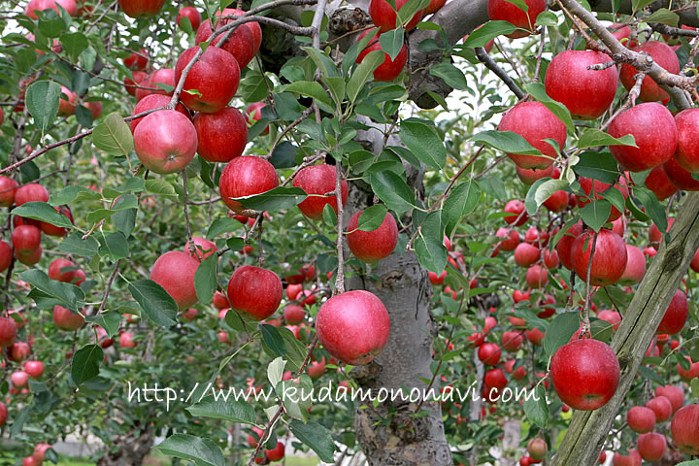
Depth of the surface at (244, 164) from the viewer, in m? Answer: 1.168
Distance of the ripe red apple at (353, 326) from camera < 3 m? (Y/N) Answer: Y
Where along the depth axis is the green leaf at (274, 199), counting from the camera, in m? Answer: 1.099
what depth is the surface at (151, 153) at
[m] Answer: 1.092
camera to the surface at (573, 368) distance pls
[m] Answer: 1.221
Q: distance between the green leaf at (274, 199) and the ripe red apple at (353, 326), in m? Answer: 0.181
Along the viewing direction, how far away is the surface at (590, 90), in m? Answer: 1.073
